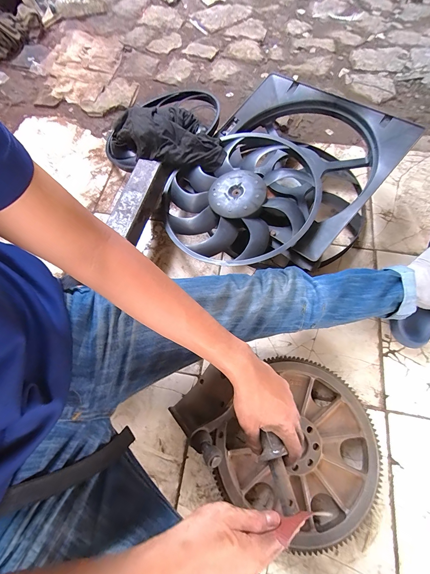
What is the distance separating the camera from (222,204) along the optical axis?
68.8 centimetres

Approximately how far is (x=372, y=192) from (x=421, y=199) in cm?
27.1

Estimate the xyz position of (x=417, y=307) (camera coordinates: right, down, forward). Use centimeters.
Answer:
(46.1, 4.7, 61.2)

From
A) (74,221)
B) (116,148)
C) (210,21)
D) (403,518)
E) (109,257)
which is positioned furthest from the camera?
(210,21)

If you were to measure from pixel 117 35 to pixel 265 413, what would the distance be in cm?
152.2

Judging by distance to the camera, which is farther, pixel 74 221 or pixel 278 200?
pixel 278 200

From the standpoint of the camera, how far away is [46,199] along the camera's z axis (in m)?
0.24

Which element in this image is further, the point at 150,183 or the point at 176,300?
the point at 150,183

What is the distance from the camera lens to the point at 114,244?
0.993 ft

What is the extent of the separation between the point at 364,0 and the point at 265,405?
1672 millimetres

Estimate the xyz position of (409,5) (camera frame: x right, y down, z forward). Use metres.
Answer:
(0.836, -1.212, 1.157)

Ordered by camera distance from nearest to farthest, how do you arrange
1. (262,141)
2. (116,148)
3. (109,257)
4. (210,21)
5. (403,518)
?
1. (109,257)
2. (403,518)
3. (262,141)
4. (116,148)
5. (210,21)

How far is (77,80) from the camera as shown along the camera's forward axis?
1.01 meters

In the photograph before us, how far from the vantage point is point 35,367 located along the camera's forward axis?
29.5 cm

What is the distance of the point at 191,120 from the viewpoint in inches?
30.96

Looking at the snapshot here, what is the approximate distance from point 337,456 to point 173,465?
1.055 feet

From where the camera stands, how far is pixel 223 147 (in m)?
0.75

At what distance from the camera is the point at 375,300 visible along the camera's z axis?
558 millimetres

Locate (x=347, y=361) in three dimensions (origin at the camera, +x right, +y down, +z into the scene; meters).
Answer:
(0.305, 0.172, 0.621)

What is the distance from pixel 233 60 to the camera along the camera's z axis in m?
1.08

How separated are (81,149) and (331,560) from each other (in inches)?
49.20

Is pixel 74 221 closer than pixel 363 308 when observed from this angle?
Yes

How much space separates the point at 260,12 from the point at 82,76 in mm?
857
